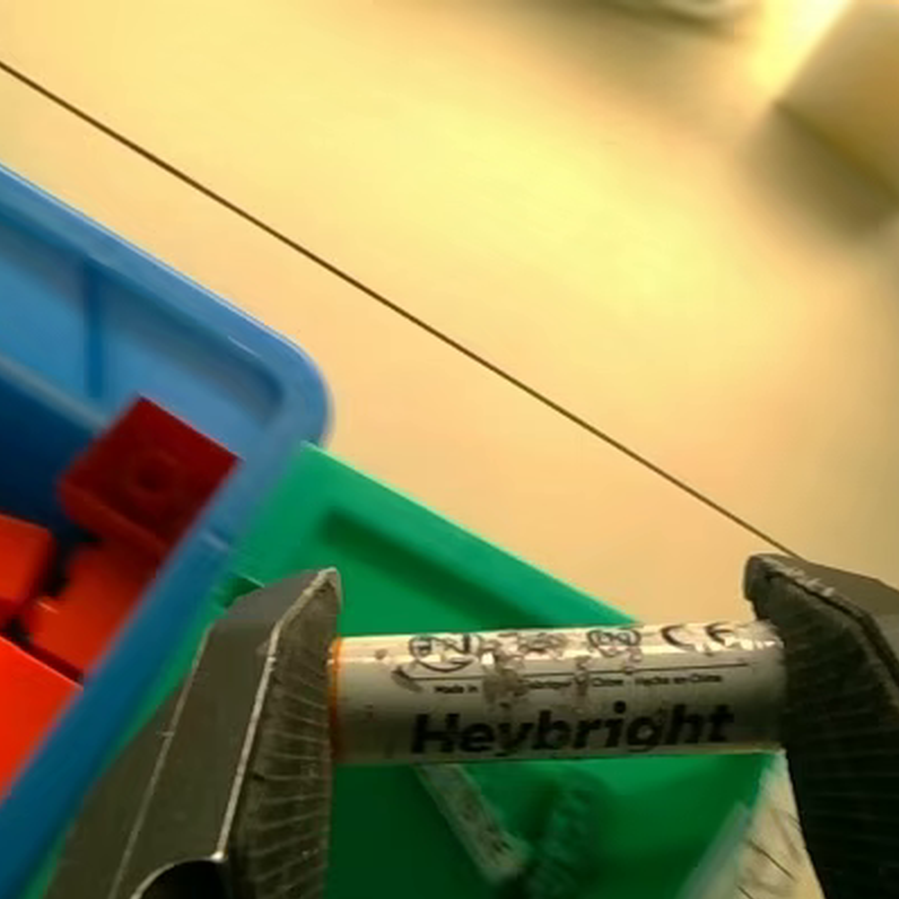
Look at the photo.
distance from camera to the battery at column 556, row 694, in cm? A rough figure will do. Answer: 9
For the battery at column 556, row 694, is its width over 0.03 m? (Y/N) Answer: N
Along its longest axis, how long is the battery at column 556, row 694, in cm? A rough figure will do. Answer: 5
